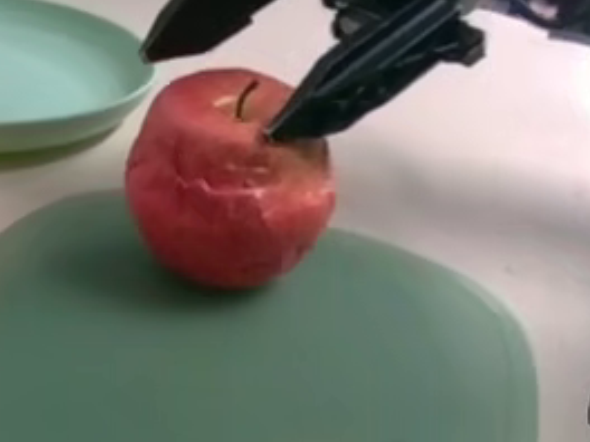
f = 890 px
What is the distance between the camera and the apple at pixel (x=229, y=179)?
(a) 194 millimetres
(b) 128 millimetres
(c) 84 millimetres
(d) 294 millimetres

(d)

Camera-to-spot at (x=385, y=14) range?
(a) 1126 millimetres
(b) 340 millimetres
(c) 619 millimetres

(b)

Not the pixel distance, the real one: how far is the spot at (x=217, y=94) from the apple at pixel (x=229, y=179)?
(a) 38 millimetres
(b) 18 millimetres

(a)

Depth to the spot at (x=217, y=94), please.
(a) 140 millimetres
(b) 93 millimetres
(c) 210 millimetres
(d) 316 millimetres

(d)

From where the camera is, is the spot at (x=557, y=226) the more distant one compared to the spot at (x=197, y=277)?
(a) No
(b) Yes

(b)

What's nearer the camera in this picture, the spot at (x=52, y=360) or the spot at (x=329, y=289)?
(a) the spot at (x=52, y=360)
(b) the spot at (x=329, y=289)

(a)

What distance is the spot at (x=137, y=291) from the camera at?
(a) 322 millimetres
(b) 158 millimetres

(a)

